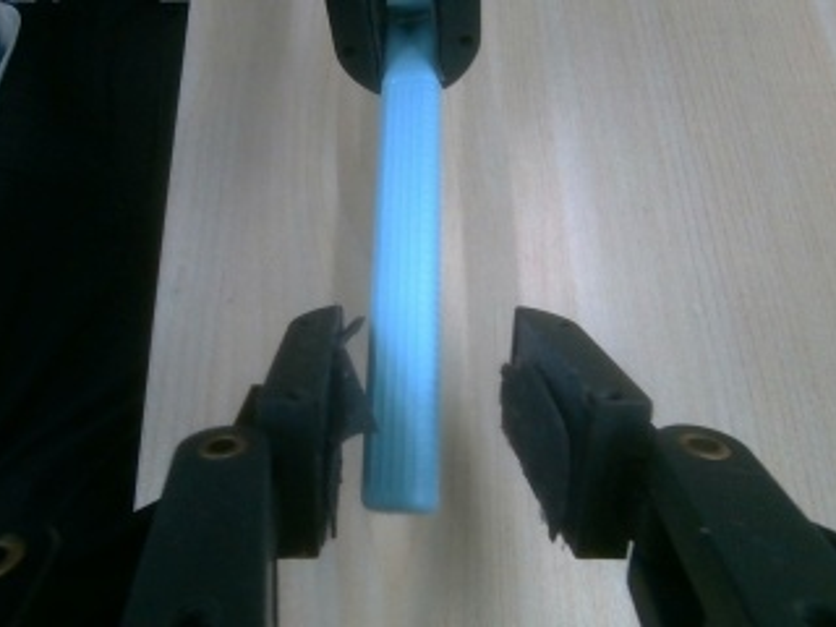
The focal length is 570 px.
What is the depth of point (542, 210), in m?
0.154
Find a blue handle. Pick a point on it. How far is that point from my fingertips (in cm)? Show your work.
Where the fingertips would meet: at (420, 346), depth ≈ 11.2 cm
Blue handle: at (403, 286), depth ≈ 10.8 cm
Forward = object depth − fingertip depth = 10.8 − 11.2 = -0.4 cm
Right of the fingertips ≈ -0.3 cm
Down from the fingertips ≈ -1.2 cm
Total distance = √(forward² + right² + down²) = √((-0.4)² + (-0.3)² + (-1.2)²) = 1.3 cm
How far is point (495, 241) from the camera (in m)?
0.152
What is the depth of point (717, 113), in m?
0.159
